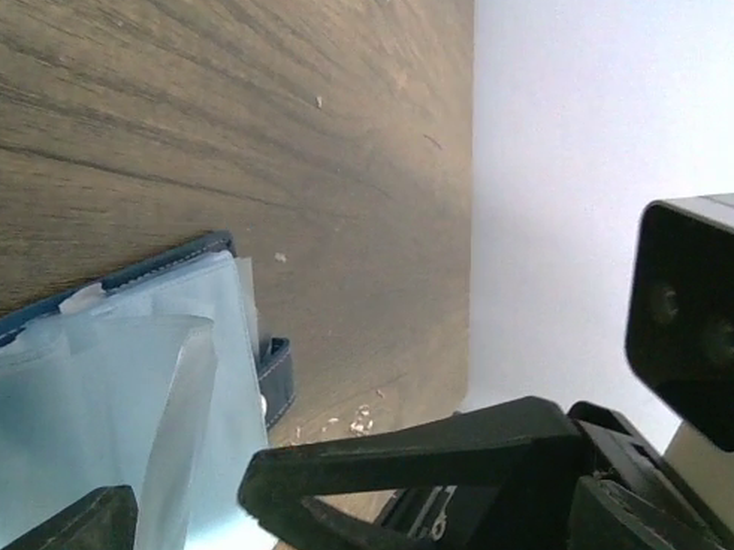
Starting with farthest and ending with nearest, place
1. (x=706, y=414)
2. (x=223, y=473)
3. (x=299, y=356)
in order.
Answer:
(x=299, y=356) > (x=223, y=473) > (x=706, y=414)

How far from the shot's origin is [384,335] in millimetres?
361

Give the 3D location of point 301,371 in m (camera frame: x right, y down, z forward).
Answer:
(-0.028, 0.041, 0.245)

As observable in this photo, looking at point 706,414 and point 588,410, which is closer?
point 706,414

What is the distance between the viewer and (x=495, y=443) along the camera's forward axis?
0.437 ft

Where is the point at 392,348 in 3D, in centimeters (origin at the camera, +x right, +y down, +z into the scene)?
(1.6, 4.8, 37.6)

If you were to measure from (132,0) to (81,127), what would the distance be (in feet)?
0.13

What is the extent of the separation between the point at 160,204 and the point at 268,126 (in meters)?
0.07

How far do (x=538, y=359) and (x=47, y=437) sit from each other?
644 millimetres

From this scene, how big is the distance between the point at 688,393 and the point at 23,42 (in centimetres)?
15.1

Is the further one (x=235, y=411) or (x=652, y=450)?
(x=235, y=411)

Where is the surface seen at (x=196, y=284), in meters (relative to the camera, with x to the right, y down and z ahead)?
(-0.046, 0.003, 0.155)

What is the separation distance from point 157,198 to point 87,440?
6.6 centimetres

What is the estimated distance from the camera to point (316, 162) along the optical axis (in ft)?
0.84

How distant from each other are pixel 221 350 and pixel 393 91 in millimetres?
254

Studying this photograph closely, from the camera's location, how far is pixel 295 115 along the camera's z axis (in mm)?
236

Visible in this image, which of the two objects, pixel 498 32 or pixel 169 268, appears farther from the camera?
pixel 498 32

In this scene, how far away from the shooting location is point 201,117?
0.17 m

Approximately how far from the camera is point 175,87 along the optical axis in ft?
0.54

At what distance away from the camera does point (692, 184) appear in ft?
2.12

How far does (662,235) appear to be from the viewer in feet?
0.40

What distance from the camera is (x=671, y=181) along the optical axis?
0.65m

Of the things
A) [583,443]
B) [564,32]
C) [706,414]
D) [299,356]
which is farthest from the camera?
[564,32]
